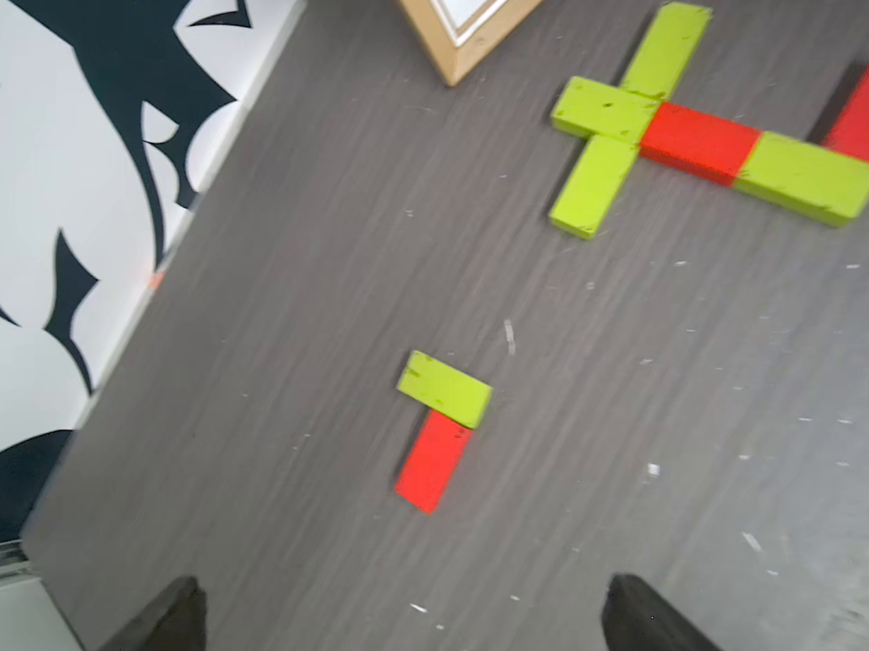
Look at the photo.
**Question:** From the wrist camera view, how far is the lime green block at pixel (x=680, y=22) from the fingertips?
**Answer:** 36.0 cm

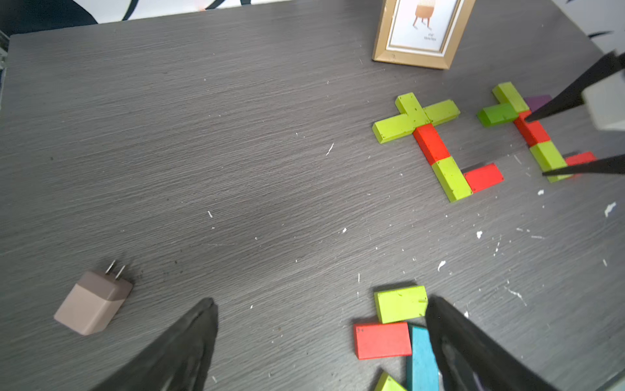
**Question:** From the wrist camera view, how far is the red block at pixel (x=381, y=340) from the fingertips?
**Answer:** 19.0 cm

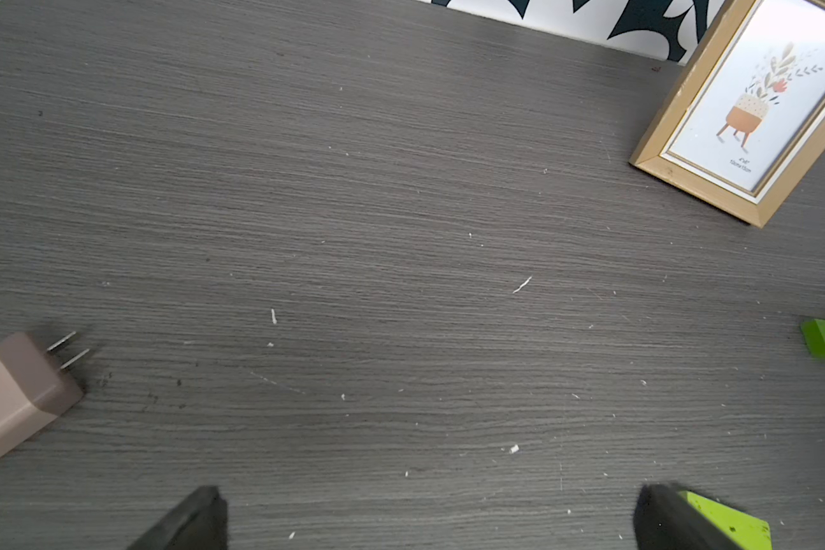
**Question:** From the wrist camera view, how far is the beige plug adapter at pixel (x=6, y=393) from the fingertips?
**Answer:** 22.8 cm

